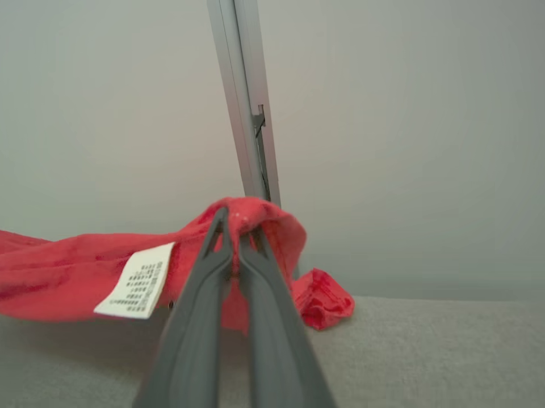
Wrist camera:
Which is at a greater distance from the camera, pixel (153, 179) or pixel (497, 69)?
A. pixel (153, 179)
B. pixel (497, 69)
A.
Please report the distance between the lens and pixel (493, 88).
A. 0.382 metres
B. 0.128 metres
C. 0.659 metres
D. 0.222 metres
A.
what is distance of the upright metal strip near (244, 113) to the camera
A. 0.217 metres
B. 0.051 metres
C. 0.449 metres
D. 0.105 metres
C.
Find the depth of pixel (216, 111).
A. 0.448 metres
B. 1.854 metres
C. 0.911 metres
A.
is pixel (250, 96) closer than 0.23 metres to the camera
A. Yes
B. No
B.
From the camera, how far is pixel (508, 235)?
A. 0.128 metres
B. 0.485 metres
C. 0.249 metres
B.
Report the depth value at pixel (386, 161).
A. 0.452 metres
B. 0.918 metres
A.
